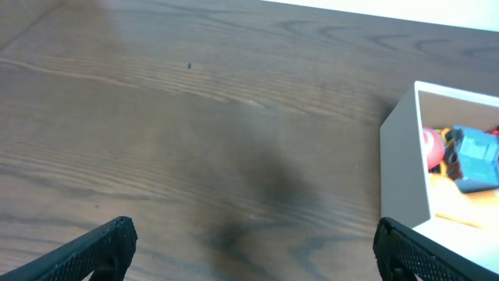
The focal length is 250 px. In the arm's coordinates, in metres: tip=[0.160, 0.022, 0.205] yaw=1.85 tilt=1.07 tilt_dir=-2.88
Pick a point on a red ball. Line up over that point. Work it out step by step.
Red ball: at (433, 141)
Spot straight below the gripper: below the image
Offset right in the image ≈ 0.232 m
Offset up in the image ≈ 0.153 m
Image right, in the arm's axes = (cos(yaw), sin(yaw)) = (cos(1.85), sin(1.85)) = (-0.276, 0.961)
Image up, in the arm's axes = (-sin(yaw), cos(yaw)) = (-0.961, -0.276)
Move = offset right × image right + offset up × image up = 0.232 × (-0.276, 0.961) + 0.153 × (-0.961, -0.276) = (-0.211, 0.181) m
New position = tip + move = (0.160, 0.022) + (-0.211, 0.181) = (-0.051, 0.203) m
Length of the move = √((-0.211)² + 0.181²) = 0.278 m
Lined up to begin with (within 0.02 m)? 0.278 ≥ 0.02, so no
